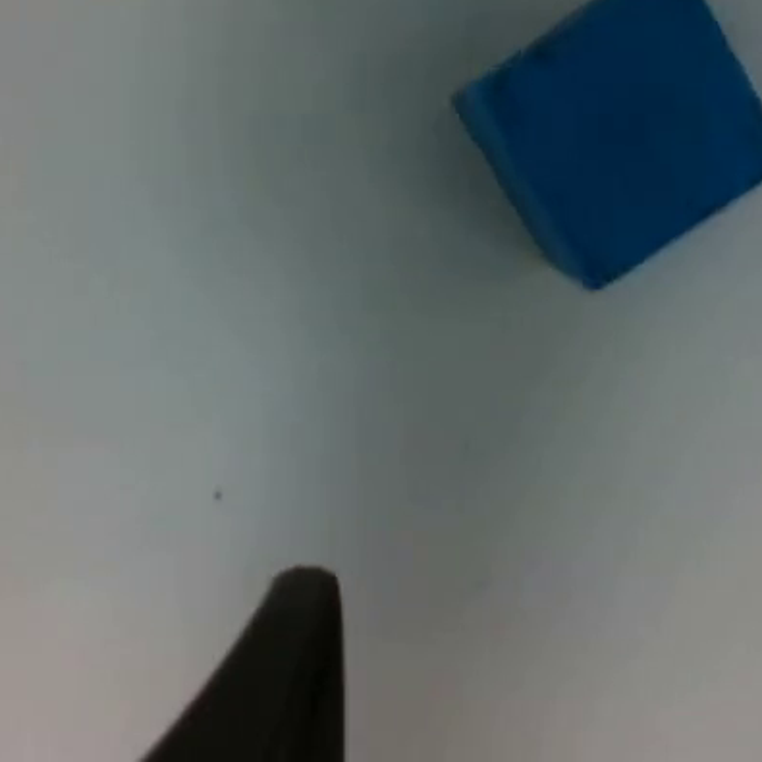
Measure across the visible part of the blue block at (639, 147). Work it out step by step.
Real span ≈ 4.9 cm
Endpoints: (559, 26), (692, 227)
Apparent span = √((692 - 559)² + (227 - 26)²) = 241 px
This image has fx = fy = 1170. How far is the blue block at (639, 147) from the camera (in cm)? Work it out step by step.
Distance = focal length · real span / apparent span = 1170 · 4.9 / 241 = 23.8 cm
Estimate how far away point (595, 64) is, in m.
0.234
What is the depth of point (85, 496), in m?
0.290
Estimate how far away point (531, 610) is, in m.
0.303
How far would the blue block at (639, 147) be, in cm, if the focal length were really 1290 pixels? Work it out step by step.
Distance = focal length · real span / apparent span = 1290 · 4.9 / 241 = 26.2 cm
